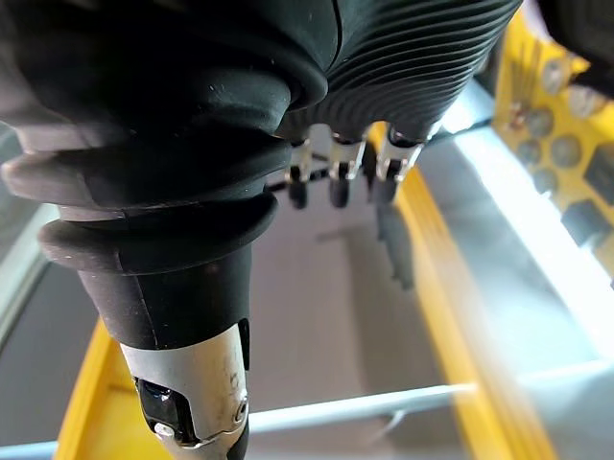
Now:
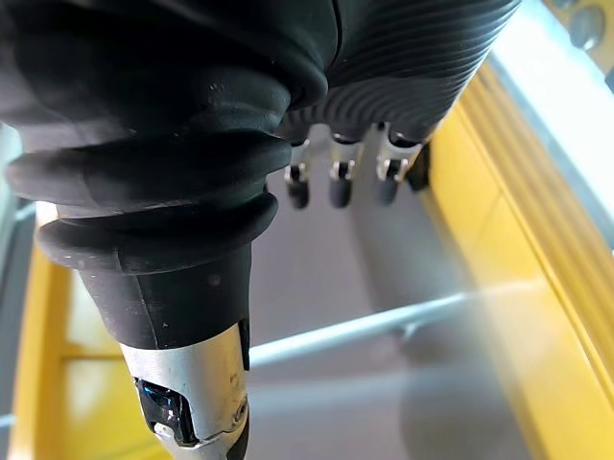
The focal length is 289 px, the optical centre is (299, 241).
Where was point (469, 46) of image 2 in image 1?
on the gripper
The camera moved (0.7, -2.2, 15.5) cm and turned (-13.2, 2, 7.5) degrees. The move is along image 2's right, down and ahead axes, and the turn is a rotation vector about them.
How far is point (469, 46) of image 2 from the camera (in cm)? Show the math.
Match in image 1: it moves with the camera, so can't triangulate
Depth ≈ 8.6 cm
